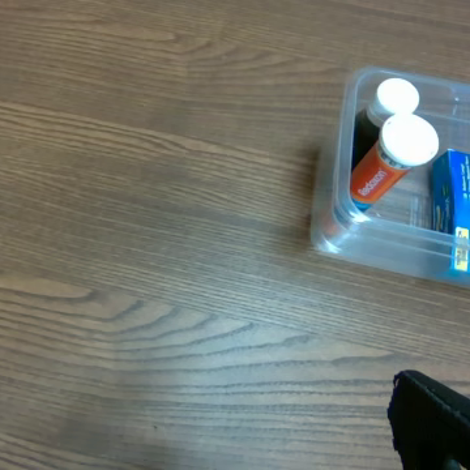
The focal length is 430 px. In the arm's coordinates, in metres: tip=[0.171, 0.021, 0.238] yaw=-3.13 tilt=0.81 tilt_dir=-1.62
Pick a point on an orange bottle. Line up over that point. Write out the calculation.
Orange bottle: at (404, 149)
Spot straight below the gripper: (165, 388)
Gap right in the picture: about 0.135 m
Gap up in the picture: about 0.132 m
Picture right, in the arm's axes = (cos(yaw), sin(yaw)) = (cos(-3.13), sin(-3.13)) = (-1.000, -0.012)
Picture up, in the arm's axes = (-sin(yaw), cos(yaw)) = (0.012, -1.000)
Move = gap right * picture right + gap up * picture up = 0.135 * (-1.000, -0.012) + 0.132 * (0.012, -1.000) = (-0.133, -0.134) m
Target = tip + move = (0.171, 0.021) + (-0.133, -0.134) = (0.038, -0.113) m
Length of the move = sqrt((-0.133)^2 + (-0.134)^2) = 0.189 m
Lined up to begin with (within 0.02 m)? 0.189 >= 0.02, so no
